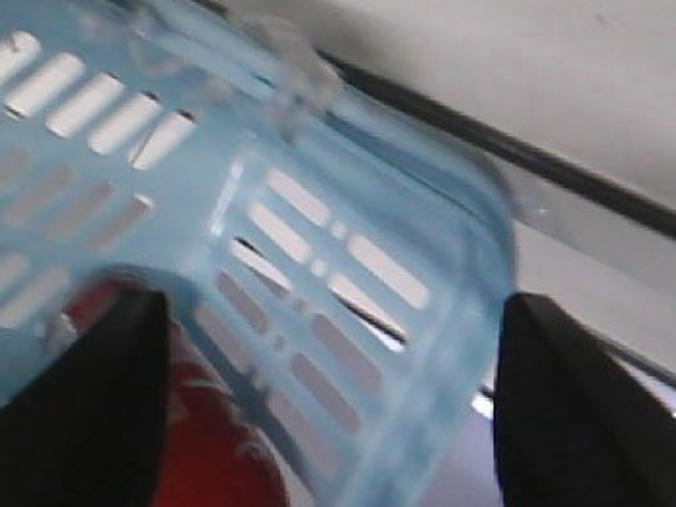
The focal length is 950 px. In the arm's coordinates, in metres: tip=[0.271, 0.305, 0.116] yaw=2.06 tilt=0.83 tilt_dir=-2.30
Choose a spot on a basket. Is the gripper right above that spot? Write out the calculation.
Basket: at (33, 121)
Going straight down, the gripper lands at: (547, 457)
Offset right in the image ≈ -0.155 m
Offset up in the image ≈ 0.106 m
Image right, in the arm's axes = (cos(yaw), sin(yaw)) = (cos(2.06), sin(2.06)) = (-0.470, 0.883)
Image up, in the arm's axes = (-sin(yaw), cos(yaw)) = (-0.883, -0.470)
Move = offset right · image right + offset up · image up = -0.155 · (-0.470, 0.883) + 0.106 · (-0.883, -0.470) = (-0.021, -0.187) m
Target = tip + move = (0.271, 0.305) + (-0.021, -0.187) = (0.250, 0.118) m
Distance to move = √((-0.021)² + (-0.187)²) = 0.188 m
Lined up (within 0.02 m)? 0.188 ≥ 0.02, so no
